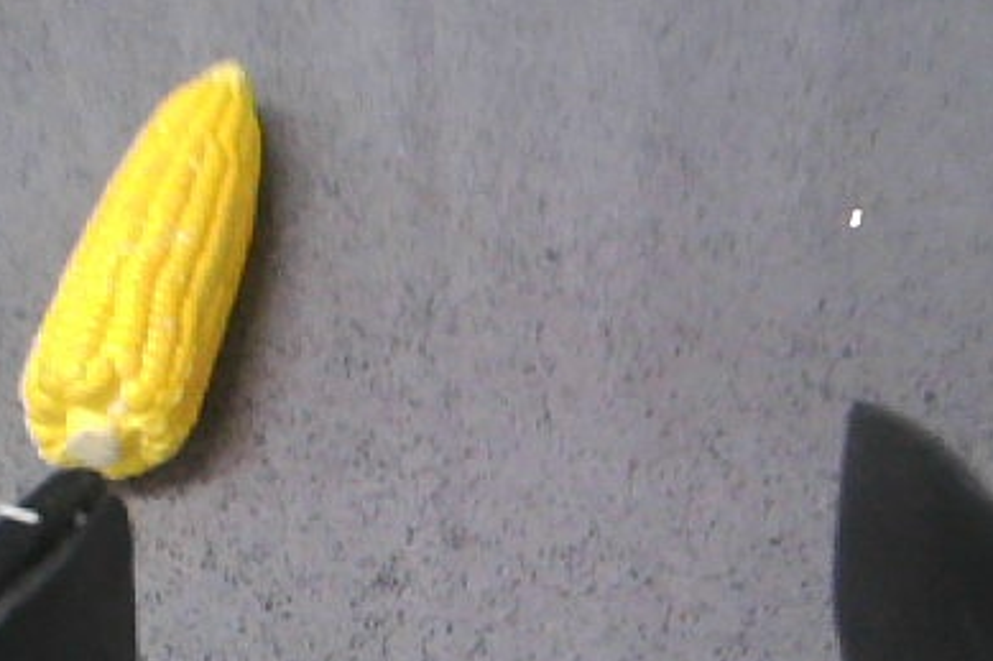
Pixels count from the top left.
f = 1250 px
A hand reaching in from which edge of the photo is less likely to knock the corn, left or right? Right
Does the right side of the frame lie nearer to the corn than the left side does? No
